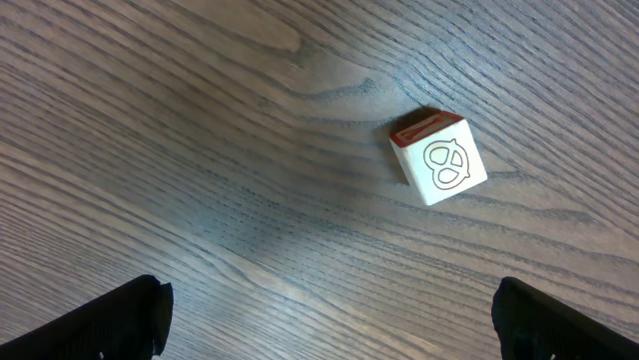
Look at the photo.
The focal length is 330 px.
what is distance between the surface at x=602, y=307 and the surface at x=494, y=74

Estimated: 6.4 inches.

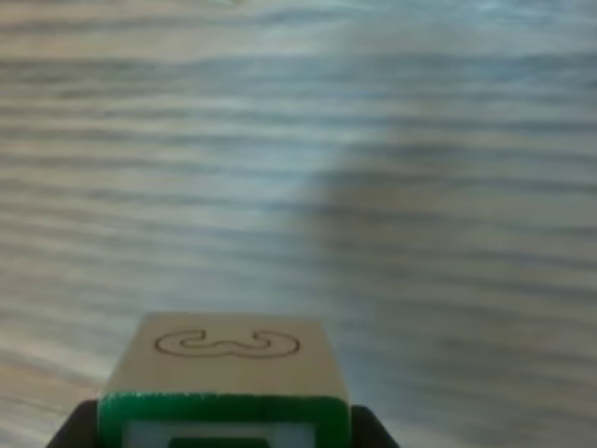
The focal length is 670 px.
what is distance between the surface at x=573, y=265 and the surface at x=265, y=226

Estimated: 3.4 inches.

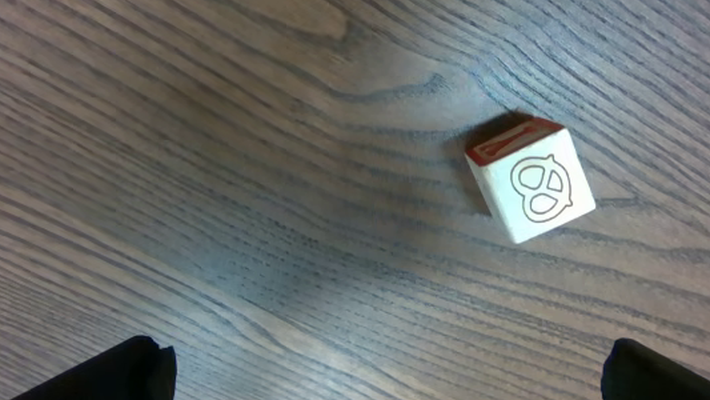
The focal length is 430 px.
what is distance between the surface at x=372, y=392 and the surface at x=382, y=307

Estimated: 1.8 inches.

